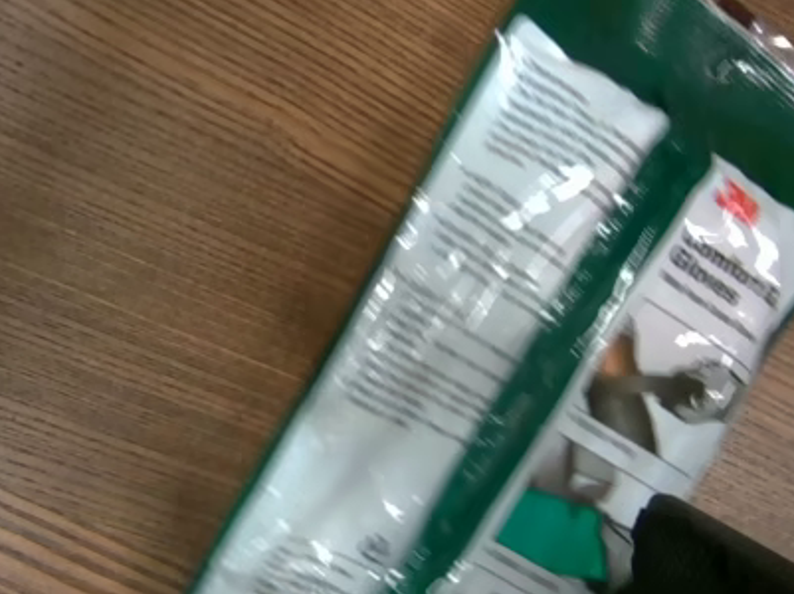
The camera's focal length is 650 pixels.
Operator: Tell me how much farther the gripper must advance to line up with the pale green plastic packet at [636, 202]. (Unit: centimeters) Format: JSON
Robot: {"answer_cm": 11.2}
Operator: up or down, tool frame, gripper line to the pale green plastic packet, how far
(Unit: centimeters) Format: JSON Positive means down.
Robot: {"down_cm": -1.7}
Operator: In which lateral direction, left or right, does the pale green plastic packet sit relative to the gripper? Format: JSON
Robot: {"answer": "right"}
